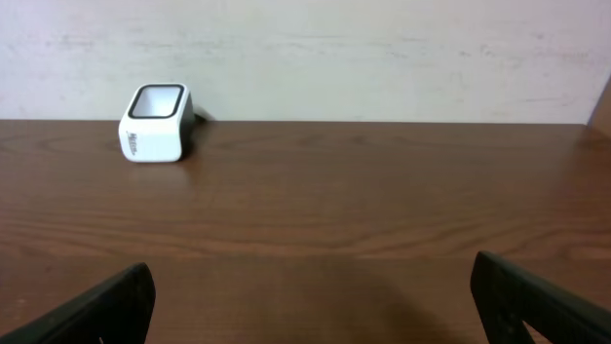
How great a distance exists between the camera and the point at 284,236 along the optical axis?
1.122 feet

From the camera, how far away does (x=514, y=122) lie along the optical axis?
1.973ft

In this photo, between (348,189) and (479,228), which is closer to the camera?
(479,228)

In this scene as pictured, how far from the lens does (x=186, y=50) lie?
53.9 centimetres

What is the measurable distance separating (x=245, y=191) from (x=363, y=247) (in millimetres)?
171

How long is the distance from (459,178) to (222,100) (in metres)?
0.421

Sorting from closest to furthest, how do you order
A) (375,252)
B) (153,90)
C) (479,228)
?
(375,252), (479,228), (153,90)

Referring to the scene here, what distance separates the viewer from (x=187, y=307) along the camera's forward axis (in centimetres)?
26.8

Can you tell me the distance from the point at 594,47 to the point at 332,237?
571 mm

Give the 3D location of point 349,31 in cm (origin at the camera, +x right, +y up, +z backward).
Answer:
(7.2, 23.2, -52.1)

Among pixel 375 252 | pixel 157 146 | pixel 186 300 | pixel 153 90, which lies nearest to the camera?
pixel 186 300

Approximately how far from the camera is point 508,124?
0.601 m

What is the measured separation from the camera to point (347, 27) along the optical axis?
51.7cm

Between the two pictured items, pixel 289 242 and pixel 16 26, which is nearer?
pixel 289 242

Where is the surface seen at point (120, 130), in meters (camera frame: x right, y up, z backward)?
(-0.262, 0.059, -0.443)

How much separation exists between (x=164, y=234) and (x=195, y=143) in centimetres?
22.0

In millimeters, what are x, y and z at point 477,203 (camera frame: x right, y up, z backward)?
(214, -39, -393)

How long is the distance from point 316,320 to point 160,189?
0.893 ft

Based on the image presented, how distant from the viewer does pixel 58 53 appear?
543 mm

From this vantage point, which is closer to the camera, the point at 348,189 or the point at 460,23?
the point at 348,189

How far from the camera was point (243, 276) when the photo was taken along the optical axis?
0.971ft

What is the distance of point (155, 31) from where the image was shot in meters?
0.523

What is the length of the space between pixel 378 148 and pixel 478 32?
0.257 m
